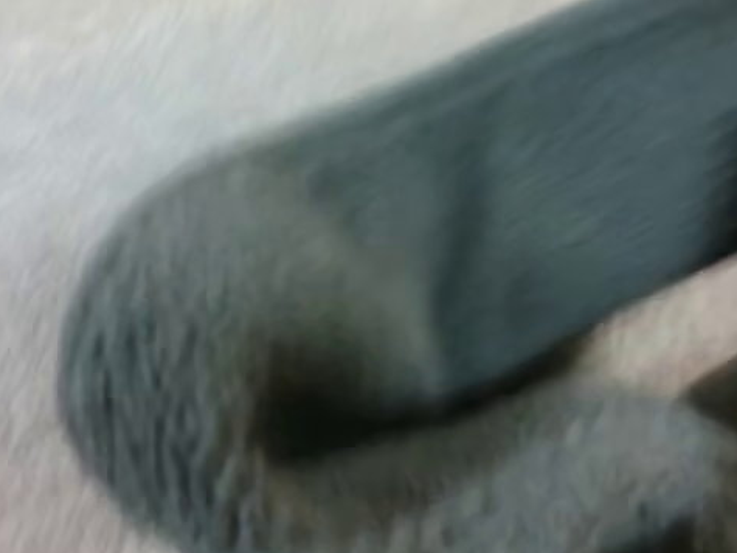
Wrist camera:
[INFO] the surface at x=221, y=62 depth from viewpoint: 33.5 cm
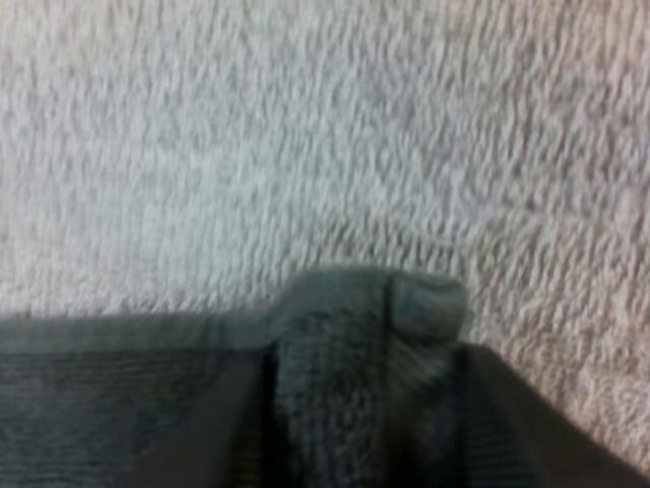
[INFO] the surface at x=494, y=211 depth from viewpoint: 11.8 cm
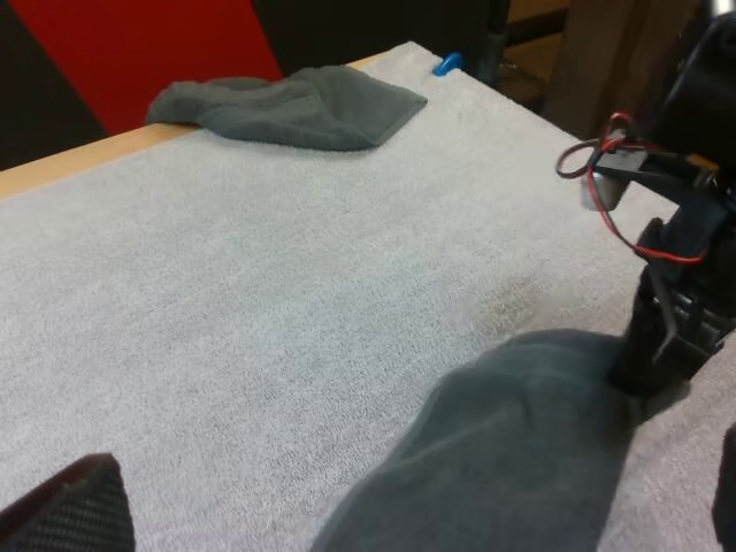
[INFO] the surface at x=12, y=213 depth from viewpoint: 54.9 cm
